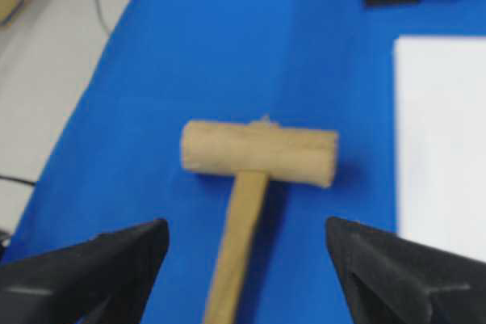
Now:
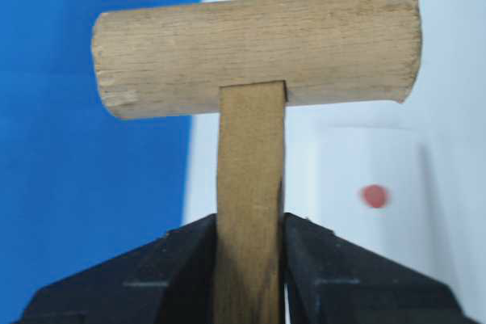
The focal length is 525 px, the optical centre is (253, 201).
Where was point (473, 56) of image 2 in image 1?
out of view
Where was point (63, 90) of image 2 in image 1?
[293, 104]
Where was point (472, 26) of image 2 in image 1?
out of view
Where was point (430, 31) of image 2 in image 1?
out of view
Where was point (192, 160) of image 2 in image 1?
[403, 160]
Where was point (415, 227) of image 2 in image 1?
out of view
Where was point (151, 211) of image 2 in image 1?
[368, 196]
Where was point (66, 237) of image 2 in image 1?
[298, 210]
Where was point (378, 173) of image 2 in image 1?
out of view
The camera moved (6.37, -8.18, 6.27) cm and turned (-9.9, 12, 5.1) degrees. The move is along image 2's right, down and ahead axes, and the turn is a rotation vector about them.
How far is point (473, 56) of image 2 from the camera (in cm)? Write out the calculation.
In image 1: out of view, so can't triangulate
Depth by eye ≈ 37.9 cm
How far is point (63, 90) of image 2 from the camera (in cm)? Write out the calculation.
In image 1: (293, 104)
Lens distortion: small
Without the rotation = (293, 104) rotated by (9.9, -12, -5.1) degrees = (168, 6)
Disparity in x = 168 - 63 = 105 px
Pixels from centre = 168 - 253 = -85 px
Depth = (focal length * move right - pixels from centre * move ahead) / disparity = (525 * 6.37 - (-85) * 6.27) / 105 = (3344.25 - (-532.95)) / 105 = 3877.2 / 105 = 36.9 cm
